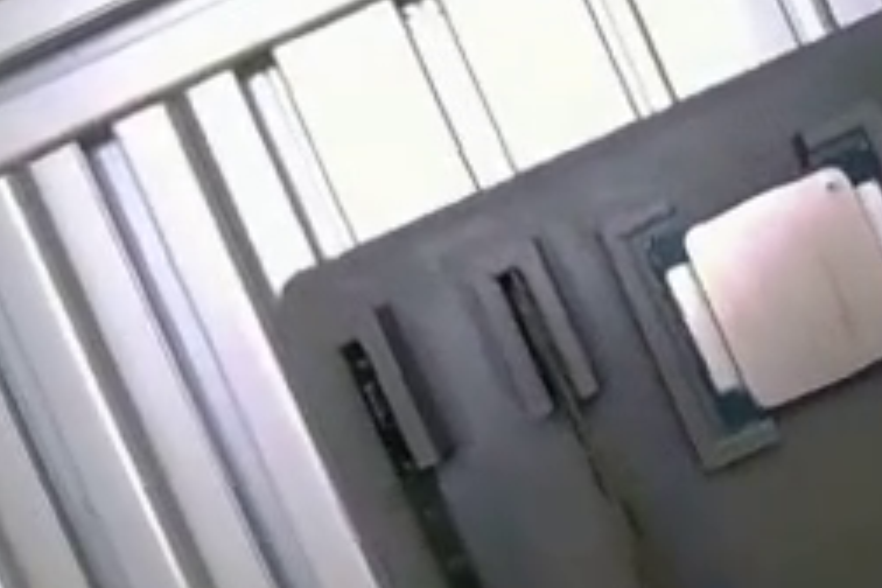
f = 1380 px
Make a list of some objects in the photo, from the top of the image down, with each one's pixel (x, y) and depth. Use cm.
1. grey plastic block: [488, 274], 28.2 cm
2. grey plastic block: [383, 372], 28.4 cm

